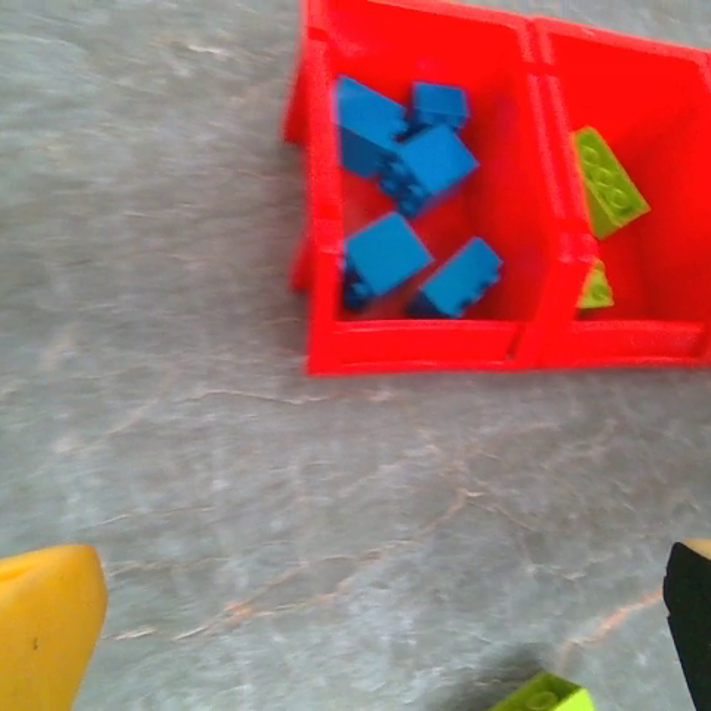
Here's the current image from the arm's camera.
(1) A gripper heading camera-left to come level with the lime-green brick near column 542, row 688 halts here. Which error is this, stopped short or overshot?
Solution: overshot
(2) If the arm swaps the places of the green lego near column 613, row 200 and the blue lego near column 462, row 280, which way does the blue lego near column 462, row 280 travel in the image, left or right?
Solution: right
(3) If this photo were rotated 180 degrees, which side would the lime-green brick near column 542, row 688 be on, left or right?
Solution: left
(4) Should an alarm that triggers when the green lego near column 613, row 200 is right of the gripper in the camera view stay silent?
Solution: no
